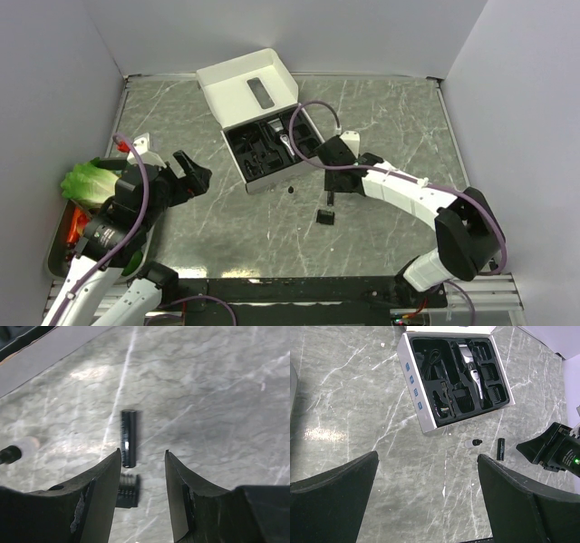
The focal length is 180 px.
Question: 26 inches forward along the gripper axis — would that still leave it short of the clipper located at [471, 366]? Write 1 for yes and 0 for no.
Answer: 0

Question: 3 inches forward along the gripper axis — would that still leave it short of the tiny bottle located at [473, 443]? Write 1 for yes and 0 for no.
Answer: 1

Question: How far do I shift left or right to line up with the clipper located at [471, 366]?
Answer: The sideways correction needed to align the end effector with the clipper located at [471, 366] is 3.8 inches right.

